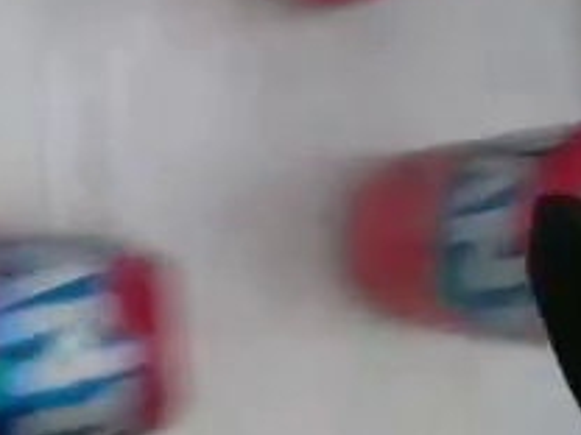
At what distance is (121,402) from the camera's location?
0.797ft

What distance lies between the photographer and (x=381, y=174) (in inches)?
13.61

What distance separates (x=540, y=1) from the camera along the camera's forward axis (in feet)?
1.289

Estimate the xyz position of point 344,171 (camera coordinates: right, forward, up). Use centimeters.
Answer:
(1.9, 34.9, 1.8)

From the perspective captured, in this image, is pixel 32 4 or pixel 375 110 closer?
pixel 32 4

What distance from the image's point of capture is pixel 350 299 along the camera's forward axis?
0.349 metres

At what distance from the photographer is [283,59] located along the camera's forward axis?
0.339 m

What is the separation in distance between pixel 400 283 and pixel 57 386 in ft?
0.433

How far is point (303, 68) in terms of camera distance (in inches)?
13.47

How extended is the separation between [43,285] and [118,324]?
2.2cm

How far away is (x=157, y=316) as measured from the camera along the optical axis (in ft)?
0.816

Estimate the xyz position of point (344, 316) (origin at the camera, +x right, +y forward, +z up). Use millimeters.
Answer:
(18, 348, -35)

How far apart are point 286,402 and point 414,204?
8.5cm

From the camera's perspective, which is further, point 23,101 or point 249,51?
point 249,51

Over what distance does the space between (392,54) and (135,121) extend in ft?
0.355

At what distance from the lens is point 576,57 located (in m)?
0.400

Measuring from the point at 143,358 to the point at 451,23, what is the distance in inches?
7.88

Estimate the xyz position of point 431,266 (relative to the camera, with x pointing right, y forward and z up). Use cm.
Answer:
(4.2, 30.0, -1.4)

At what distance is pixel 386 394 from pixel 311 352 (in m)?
0.034

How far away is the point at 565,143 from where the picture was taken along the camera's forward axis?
0.262 meters
